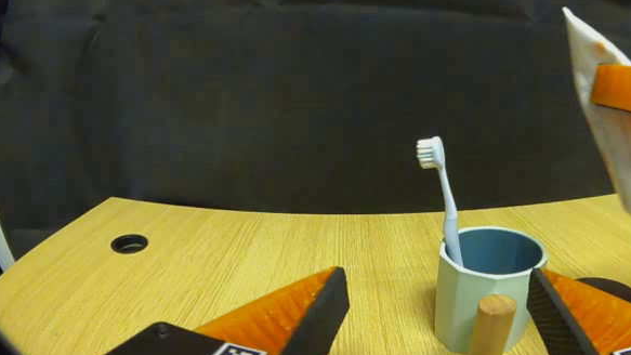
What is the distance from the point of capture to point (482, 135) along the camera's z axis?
43.6 centimetres

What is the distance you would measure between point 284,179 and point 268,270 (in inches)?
6.42

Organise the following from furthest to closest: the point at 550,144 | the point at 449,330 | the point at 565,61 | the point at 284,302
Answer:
the point at 550,144 → the point at 565,61 → the point at 449,330 → the point at 284,302

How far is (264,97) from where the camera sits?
0.45 meters

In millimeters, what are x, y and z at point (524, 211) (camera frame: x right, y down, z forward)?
(322, 72, 473)

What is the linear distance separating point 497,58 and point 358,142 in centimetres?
22.9

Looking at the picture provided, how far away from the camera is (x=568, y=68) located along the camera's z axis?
0.36 meters

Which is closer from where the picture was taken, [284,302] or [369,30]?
[284,302]

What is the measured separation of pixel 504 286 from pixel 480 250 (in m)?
0.09

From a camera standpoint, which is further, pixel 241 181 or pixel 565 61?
pixel 241 181

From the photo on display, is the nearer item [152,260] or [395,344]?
[395,344]

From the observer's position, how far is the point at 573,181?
0.46 meters

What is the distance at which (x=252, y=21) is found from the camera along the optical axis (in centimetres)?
40.9

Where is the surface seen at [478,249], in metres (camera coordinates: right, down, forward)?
(0.140, 0.078, 0.279)

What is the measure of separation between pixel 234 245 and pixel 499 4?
1.654 feet

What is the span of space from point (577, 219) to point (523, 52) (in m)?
0.31

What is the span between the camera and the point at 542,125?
413 mm

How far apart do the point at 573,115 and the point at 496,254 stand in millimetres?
312

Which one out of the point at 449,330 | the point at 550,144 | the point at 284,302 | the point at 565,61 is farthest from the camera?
the point at 550,144

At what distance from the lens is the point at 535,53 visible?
36.6 centimetres

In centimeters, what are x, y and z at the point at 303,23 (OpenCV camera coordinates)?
(-2.6, -21.6, 40.0)

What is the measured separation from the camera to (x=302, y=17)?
15.64 inches

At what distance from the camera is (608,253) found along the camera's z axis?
32.4cm
